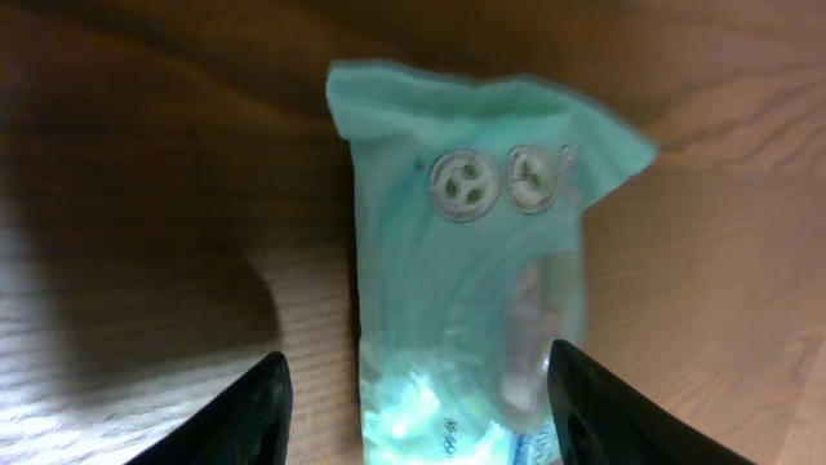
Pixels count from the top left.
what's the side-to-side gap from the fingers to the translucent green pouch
Should be 2.0 cm to the right.
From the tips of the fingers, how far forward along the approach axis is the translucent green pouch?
Approx. 3.4 cm.
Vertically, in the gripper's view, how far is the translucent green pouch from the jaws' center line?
Around 4.4 cm up, I think.
